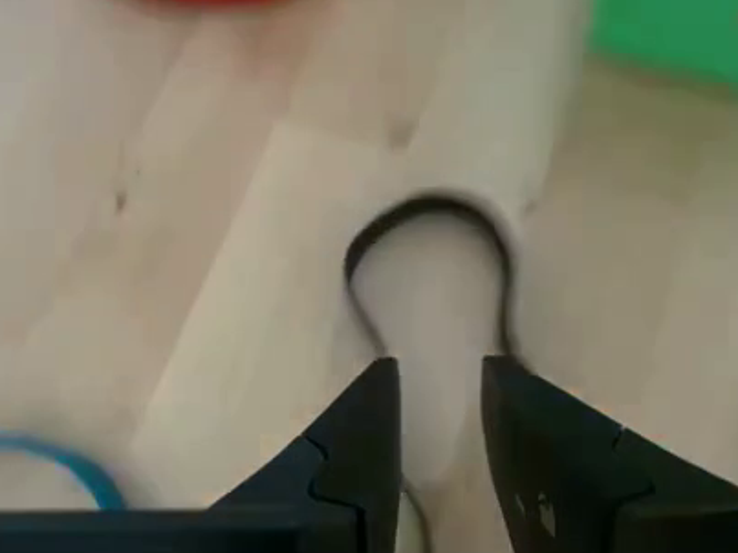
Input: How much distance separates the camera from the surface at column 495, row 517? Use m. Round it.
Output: Approximately 0.17 m
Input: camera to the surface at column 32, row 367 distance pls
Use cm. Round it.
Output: Approximately 19 cm
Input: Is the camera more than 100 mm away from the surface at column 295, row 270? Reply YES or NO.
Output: YES
